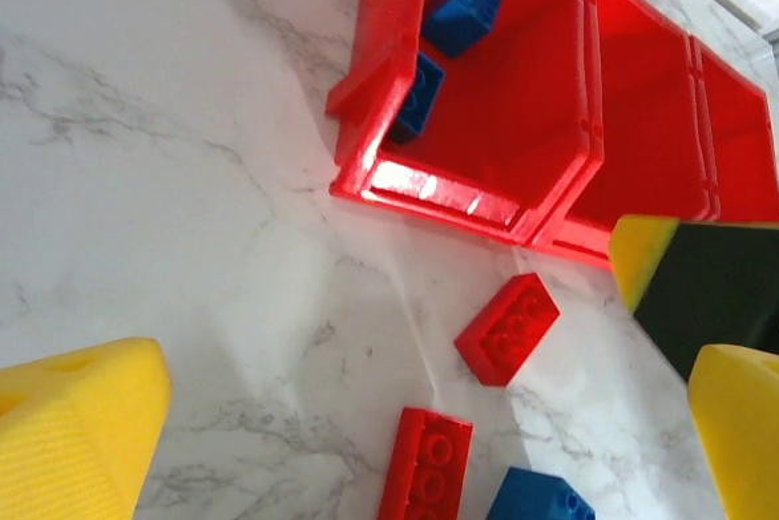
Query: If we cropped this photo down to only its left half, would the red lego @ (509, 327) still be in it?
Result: no
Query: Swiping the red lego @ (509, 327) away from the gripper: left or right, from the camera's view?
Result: right
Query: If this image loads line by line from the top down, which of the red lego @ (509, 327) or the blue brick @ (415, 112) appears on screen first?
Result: the blue brick
